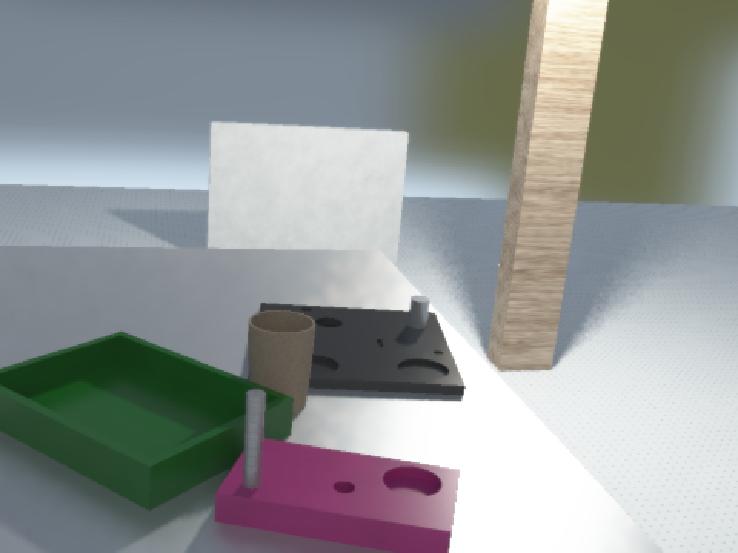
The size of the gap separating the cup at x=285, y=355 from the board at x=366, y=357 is 0.01 m.
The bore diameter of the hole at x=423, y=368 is 0.05 m.
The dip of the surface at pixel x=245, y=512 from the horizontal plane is 90 deg.
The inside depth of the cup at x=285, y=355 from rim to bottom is 0.07 m.
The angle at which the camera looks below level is 17 deg.
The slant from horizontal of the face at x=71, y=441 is 90 deg.
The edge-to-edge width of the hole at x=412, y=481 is 0.04 m.
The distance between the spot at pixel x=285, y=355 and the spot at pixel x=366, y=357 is 0.14 m.
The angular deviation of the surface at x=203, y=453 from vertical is 0 deg.
